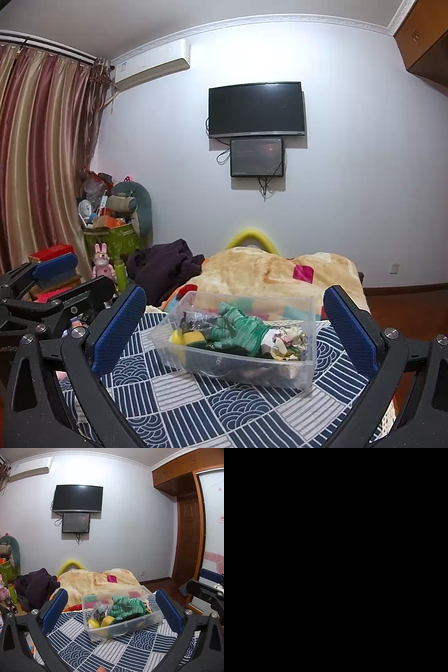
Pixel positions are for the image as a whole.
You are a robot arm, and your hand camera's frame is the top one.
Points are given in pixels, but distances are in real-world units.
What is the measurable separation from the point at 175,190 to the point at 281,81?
4.115ft

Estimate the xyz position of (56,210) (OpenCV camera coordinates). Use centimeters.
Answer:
(-144.0, -12.6, 141.8)

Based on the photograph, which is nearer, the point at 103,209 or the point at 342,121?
the point at 342,121

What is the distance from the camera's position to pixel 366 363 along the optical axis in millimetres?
62

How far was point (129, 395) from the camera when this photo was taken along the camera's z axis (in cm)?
23.4

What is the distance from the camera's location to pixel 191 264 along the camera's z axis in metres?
0.88

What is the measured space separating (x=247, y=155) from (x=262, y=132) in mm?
205

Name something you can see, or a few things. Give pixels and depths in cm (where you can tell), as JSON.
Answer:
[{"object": "blue-and-white patterned bedspread", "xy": [206, 403], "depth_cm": 22.7}, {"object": "pale cloth", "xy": [285, 339], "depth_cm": 26.6}, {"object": "curtain", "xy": [25, 155]}, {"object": "clear plastic bin", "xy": [240, 362]}, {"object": "green knitted glove", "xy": [240, 331], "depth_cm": 26.7}]

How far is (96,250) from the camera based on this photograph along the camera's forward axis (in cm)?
105.7

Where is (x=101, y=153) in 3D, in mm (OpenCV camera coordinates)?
(-1351, -780, 1975)

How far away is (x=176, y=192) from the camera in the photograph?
5.915 ft

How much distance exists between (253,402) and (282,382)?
0.05 metres

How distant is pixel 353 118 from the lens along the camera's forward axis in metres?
1.26

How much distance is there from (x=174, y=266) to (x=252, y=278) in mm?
318

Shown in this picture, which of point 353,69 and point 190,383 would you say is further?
point 353,69

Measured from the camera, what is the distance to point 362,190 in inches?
53.49

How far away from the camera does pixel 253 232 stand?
165.2cm
